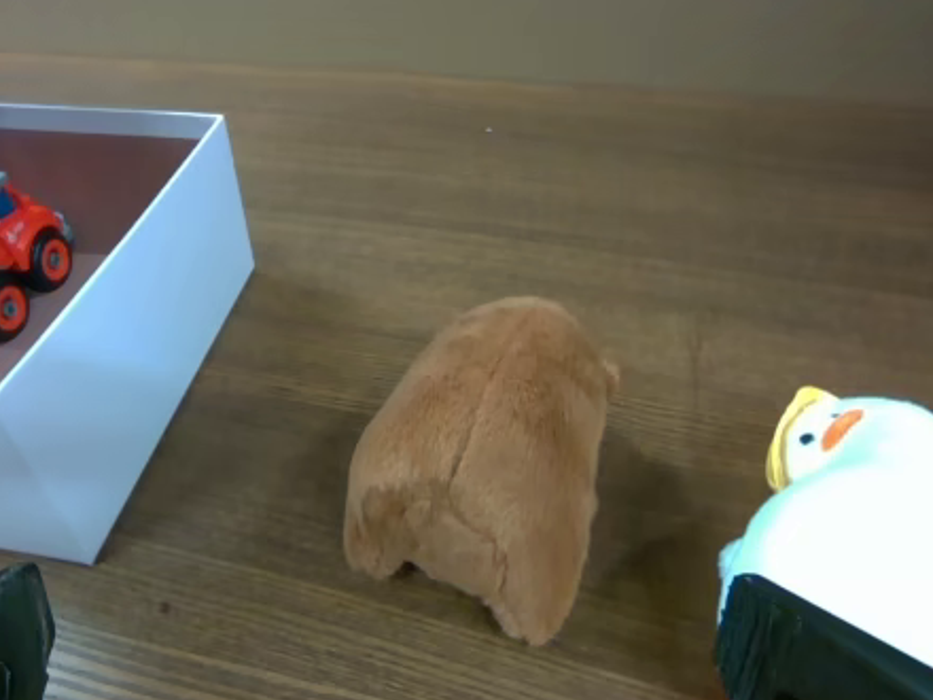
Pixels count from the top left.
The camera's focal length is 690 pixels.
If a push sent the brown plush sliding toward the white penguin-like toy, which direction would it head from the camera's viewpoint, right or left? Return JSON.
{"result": "right"}

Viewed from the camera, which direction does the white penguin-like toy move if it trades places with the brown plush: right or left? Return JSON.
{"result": "left"}

